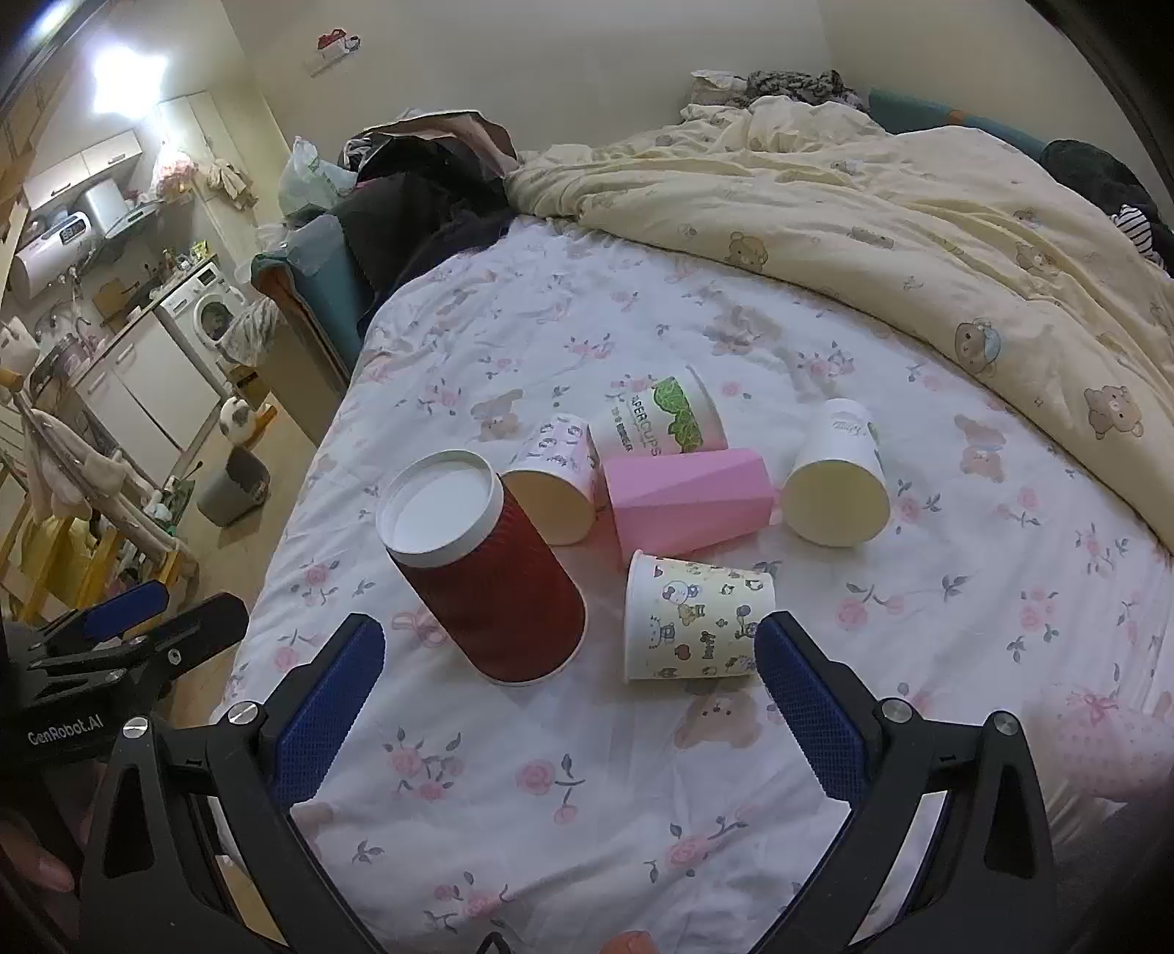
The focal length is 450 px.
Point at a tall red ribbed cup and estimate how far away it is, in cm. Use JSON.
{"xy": [454, 531], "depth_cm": 17.6}
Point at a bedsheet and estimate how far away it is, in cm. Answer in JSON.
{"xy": [564, 813], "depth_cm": 19.0}
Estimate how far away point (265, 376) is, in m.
0.833
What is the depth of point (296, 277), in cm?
47.9
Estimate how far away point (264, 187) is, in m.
2.054
